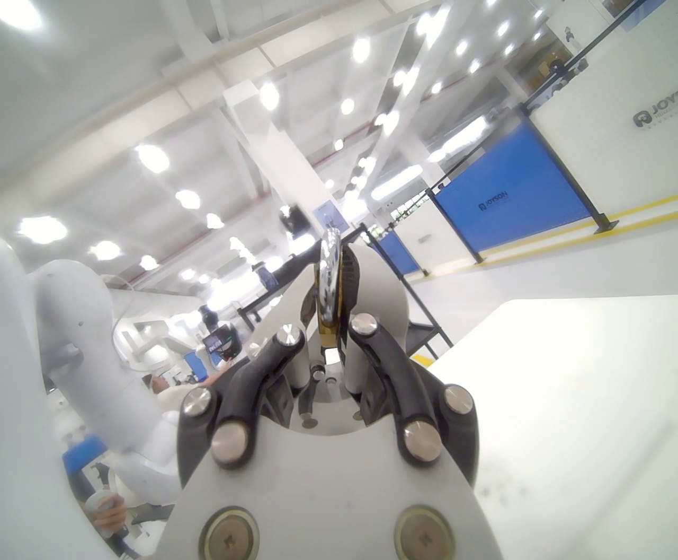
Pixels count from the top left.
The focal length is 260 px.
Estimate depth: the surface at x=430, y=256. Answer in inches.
163.8 in

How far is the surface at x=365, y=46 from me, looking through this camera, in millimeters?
3872 mm

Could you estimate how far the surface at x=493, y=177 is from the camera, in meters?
2.477 m

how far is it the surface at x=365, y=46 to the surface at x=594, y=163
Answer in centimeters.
377.2 cm

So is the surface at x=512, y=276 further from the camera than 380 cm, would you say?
no

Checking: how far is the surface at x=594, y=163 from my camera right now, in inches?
67.3 in

